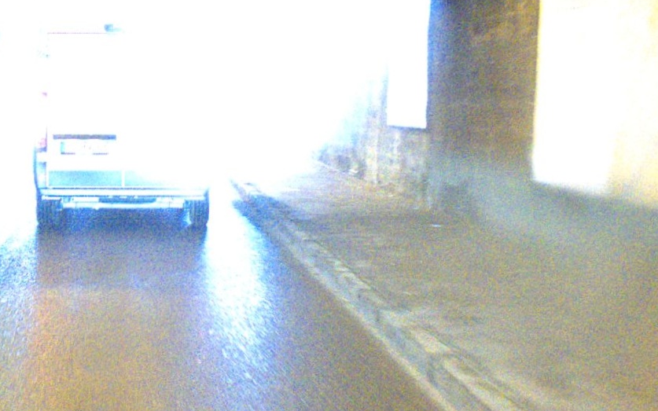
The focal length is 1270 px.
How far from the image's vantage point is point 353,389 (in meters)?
6.78

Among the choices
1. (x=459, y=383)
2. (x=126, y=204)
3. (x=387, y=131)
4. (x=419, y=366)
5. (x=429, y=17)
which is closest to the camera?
(x=459, y=383)

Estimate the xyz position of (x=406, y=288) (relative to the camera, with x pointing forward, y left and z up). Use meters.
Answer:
(9.14, -0.54, -0.55)

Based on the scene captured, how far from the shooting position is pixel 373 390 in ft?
22.1

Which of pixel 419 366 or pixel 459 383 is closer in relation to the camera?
pixel 459 383

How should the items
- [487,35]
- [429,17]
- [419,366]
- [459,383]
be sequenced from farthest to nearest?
[429,17]
[487,35]
[419,366]
[459,383]

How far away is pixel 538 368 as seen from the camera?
6697 millimetres

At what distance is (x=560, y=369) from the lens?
21.5 feet

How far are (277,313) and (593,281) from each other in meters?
2.25

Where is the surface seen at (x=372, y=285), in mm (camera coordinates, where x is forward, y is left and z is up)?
(9224, -298, -542)

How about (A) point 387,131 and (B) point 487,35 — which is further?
(A) point 387,131

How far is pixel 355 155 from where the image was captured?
21.2 m

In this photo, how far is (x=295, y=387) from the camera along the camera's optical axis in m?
6.93

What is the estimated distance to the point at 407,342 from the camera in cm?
796

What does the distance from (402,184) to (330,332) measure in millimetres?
9265

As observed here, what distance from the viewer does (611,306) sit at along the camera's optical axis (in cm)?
826

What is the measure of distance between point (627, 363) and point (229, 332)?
2564mm

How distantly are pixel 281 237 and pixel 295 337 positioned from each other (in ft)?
16.8

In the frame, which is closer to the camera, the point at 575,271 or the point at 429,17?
the point at 575,271

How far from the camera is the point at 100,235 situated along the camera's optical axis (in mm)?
13323

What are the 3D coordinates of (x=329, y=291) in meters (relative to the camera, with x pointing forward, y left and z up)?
(9.85, 0.00, -0.62)

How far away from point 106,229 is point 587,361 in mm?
7747

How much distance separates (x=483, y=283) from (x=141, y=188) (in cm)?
529
